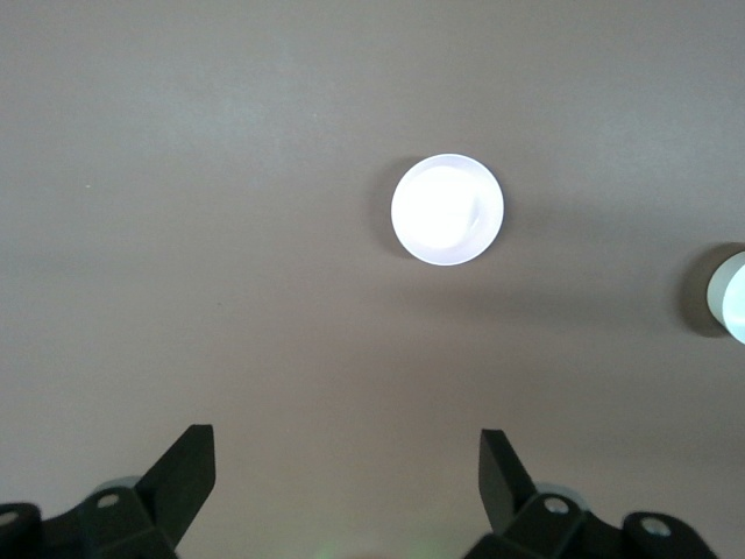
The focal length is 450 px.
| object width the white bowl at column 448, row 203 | 123 mm |
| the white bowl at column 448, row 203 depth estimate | 519 mm |
